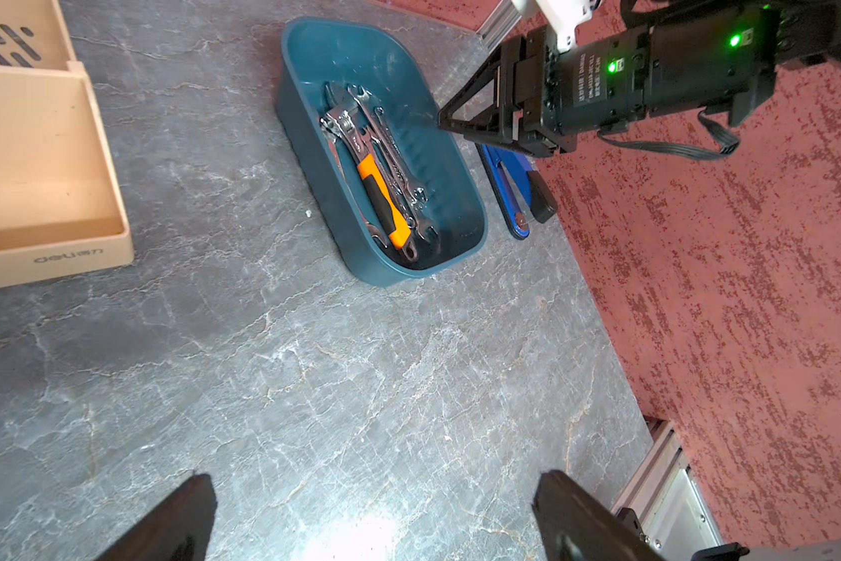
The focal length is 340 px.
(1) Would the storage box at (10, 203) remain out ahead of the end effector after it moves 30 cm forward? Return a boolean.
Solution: False
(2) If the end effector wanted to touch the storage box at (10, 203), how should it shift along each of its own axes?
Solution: 9.0 in left; 1.7 in up; 5.9 in forward
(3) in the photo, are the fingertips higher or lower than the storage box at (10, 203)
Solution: Lower
